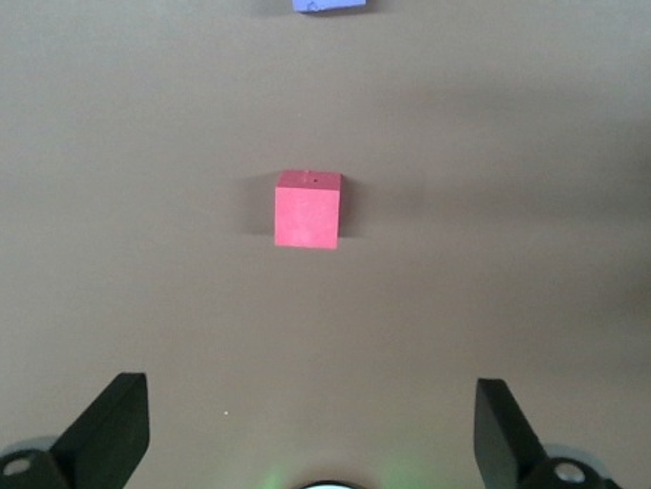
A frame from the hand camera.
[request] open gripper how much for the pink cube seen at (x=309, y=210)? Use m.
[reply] ~0.062 metres
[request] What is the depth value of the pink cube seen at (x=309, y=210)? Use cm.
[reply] ~52.2 centimetres
